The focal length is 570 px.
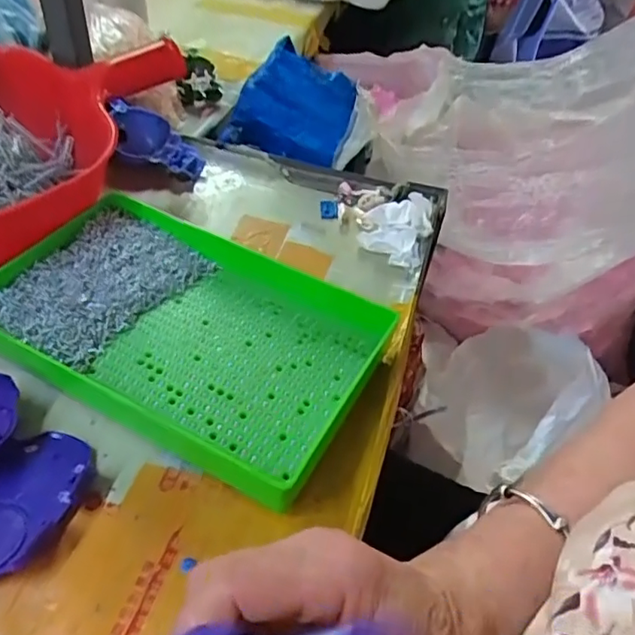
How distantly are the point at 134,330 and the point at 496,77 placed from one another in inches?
27.99

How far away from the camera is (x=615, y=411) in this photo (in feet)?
1.146

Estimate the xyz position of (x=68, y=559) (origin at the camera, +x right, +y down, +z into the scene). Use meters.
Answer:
(-0.125, 0.122, 0.288)

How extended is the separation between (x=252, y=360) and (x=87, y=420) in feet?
0.346

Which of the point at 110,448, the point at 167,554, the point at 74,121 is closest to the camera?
the point at 167,554

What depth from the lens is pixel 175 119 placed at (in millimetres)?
642

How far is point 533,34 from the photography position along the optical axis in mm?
1582

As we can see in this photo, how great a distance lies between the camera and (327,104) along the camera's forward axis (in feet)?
1.750

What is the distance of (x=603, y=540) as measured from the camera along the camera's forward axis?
0.685 ft

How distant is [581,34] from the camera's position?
1.875 m

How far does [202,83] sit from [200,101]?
2.0 cm

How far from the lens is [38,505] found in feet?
0.990

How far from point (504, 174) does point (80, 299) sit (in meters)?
0.474

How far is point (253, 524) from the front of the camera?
1.011 feet

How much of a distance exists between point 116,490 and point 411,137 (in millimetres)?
694

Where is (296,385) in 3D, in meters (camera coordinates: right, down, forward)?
(-0.013, 0.043, 0.362)

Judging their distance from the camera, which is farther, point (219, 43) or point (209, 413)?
point (219, 43)

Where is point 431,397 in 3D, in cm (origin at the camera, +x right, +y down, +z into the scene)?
(14.3, 10.1, 72.0)

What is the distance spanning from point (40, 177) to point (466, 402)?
0.577 m

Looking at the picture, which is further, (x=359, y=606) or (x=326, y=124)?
(x=326, y=124)

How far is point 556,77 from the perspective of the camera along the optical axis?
0.798m

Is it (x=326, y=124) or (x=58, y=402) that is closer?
(x=58, y=402)

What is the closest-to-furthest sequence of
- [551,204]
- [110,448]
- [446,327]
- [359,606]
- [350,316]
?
1. [359,606]
2. [110,448]
3. [350,316]
4. [551,204]
5. [446,327]
